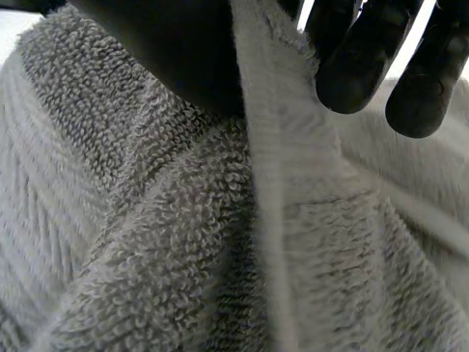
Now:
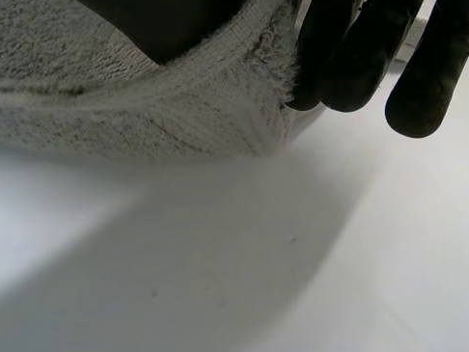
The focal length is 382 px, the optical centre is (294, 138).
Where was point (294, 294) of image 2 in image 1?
out of view
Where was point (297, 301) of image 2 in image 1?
out of view
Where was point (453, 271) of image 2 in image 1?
out of view
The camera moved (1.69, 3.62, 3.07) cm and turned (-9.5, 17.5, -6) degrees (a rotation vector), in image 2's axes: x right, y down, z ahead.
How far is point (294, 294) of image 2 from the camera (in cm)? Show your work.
Match in image 1: out of view, so can't triangulate
Estimated depth ≈ 20.8 cm
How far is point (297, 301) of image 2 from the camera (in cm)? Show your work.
Match in image 1: out of view, so can't triangulate
Estimated depth ≈ 20.6 cm
